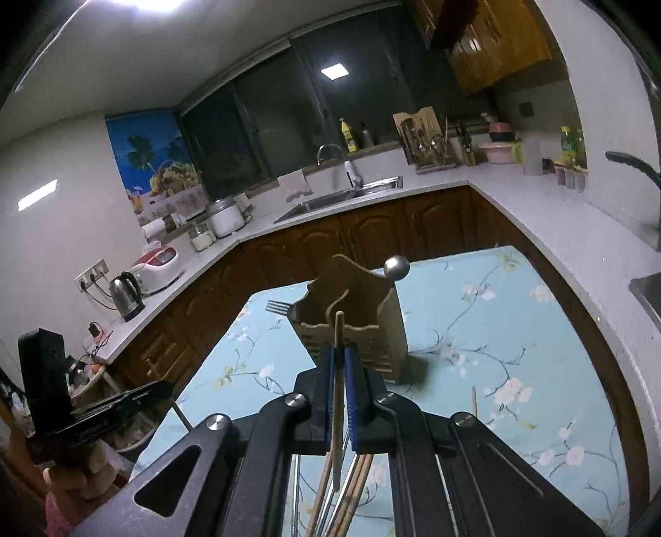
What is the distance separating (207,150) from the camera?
79.06 inches

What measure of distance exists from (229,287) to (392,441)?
5.137 ft

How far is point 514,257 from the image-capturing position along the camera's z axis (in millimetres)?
487

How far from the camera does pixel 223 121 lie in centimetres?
183.4

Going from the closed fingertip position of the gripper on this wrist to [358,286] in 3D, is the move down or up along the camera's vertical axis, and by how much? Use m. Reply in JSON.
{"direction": "up", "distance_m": 0.032}

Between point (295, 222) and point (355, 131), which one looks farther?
point (355, 131)

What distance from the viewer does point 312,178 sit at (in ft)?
5.913

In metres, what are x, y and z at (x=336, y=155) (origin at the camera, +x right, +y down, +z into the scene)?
(0.002, -0.921, 1.673)

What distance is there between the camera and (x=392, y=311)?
0.321 metres

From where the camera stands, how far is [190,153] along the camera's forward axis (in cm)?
196.8

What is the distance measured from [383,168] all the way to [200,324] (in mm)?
1527

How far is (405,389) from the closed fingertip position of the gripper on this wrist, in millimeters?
258

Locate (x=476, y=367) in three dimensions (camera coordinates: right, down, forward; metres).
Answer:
(0.204, 0.122, 0.316)

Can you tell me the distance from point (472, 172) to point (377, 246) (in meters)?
0.707

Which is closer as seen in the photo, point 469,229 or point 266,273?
point 469,229

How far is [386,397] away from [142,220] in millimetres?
2124

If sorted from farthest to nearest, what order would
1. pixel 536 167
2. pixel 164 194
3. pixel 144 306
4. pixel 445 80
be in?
pixel 164 194
pixel 445 80
pixel 144 306
pixel 536 167

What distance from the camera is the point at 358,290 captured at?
360 millimetres

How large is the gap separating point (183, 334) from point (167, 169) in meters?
1.584

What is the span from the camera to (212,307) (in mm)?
1323

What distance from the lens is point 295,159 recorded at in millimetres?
1901

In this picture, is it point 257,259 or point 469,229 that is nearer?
point 469,229

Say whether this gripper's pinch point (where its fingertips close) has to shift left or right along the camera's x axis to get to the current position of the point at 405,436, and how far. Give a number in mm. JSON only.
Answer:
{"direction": "right", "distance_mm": 19}

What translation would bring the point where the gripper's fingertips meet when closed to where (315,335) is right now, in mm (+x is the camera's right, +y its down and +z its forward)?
(-30, 38, 231)

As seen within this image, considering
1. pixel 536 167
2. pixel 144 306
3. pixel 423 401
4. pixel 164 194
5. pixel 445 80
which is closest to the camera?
pixel 423 401

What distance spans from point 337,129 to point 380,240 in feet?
3.364

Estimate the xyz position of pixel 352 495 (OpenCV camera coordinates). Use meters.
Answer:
(0.020, 0.247, 0.220)
